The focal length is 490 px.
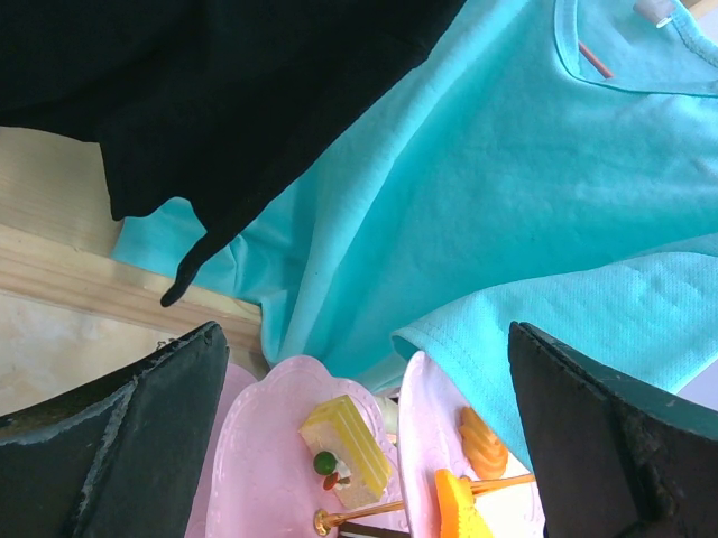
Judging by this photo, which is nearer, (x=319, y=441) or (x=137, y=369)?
(x=137, y=369)

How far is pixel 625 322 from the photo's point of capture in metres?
0.221

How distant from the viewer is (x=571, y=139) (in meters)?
0.283

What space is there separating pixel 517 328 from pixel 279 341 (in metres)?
0.299

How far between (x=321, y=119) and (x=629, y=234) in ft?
0.563

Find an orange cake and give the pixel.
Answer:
(482, 443)

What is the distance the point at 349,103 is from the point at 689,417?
0.600 feet

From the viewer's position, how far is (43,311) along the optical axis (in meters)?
0.327

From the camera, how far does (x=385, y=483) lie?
315 millimetres

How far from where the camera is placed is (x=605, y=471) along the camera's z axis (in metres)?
0.087

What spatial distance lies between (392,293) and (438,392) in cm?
13.0

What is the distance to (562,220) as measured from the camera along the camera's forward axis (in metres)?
0.280

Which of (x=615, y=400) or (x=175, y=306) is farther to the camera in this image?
(x=175, y=306)

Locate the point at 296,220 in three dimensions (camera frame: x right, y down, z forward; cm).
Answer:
(-5.9, -4.6, 45.8)

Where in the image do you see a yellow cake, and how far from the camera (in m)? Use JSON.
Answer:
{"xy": [348, 443], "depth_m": 0.316}

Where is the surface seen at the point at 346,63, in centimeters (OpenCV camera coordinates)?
(-0.6, -9.7, 22.7)

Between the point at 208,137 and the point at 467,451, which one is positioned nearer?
the point at 467,451

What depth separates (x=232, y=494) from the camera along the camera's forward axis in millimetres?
254

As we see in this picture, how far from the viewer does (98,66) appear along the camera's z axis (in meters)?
0.257
